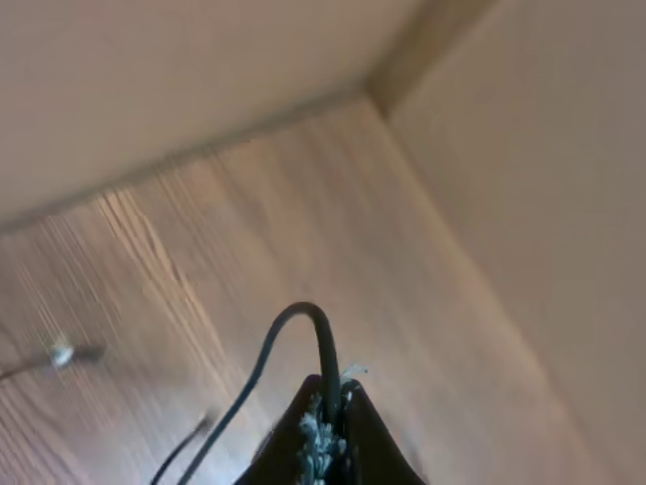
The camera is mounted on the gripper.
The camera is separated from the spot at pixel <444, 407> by 57.1 centimetres.
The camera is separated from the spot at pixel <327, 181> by 62.5 centimetres.
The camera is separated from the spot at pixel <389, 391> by 55.0 centimetres.
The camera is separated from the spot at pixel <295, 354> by 51.9 centimetres.
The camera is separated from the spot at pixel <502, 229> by 59.8 centimetres.
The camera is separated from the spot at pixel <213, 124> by 50.1 centimetres.
